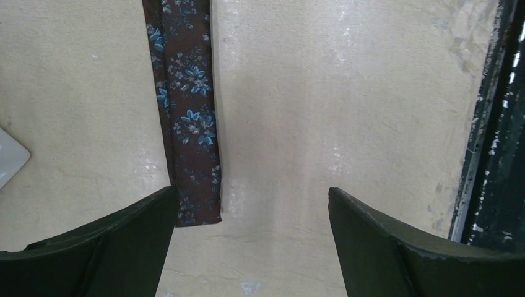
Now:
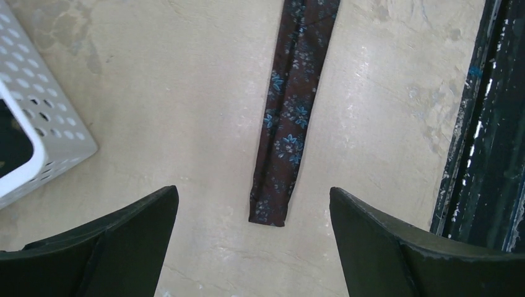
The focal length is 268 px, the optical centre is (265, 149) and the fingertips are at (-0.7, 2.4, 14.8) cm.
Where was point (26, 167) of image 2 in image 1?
out of view
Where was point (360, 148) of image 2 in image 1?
[367, 85]
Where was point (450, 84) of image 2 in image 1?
out of view
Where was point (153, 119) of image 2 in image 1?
[89, 101]
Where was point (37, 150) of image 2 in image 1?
out of view
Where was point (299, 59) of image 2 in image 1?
out of view
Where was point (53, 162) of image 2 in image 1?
out of view
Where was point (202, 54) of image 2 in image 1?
out of view
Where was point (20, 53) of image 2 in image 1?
out of view
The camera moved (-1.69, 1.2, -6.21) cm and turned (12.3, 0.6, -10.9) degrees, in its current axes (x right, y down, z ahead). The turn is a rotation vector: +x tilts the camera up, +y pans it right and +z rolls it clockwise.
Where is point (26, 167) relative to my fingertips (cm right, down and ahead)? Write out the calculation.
Same point in image 1: out of view, so can't triangulate
Depth by eye: about 17.3 cm
Right of the camera: about -15.7 cm
Down from the camera: about 1.2 cm
From the fingertips = (right, down, depth) - fingertips = (-15.7, 1.2, 17.3) - (-0.7, 2.4, 14.8) = (-15.0, -1.2, 2.5) cm
If I closed now, would that point be between the fingertips? no
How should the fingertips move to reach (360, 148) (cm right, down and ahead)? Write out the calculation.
Same point in image 1: (367, 85)
Lens distortion: small
Without the rotation = (367, 85) rotated by (-12.3, -0.6, 10.9) degrees = (366, 163)
Shift in y = 163 - 148 = 15 px
Pixels from centre = 163 - 149 = 14 px
Depth = (focal length * move down - pixels from centre * move ahead) / shift = (268 * 1.2 - 14 * (-6.21)) / 15 = (321.6 - (-86.94)) / 15 = 408.54 / 15 = 27.2 cm
Right of the camera = (x - centre x) * depth / focal length = (360 - 265) * 27.2 / 268 = 9.6 cm
Down from the camera = (y - centre y) * depth / focal length = (148 - 149) * 27.2 / 268 = -0.1 cm
From the fingertips = (right, down, depth) - fingertips = (9.6, -0.1, 27.2) - (-0.7, 2.4, 14.8) = (10.3, -2.5, 12.4) cm
If I closed now, would that point be between the fingertips? no
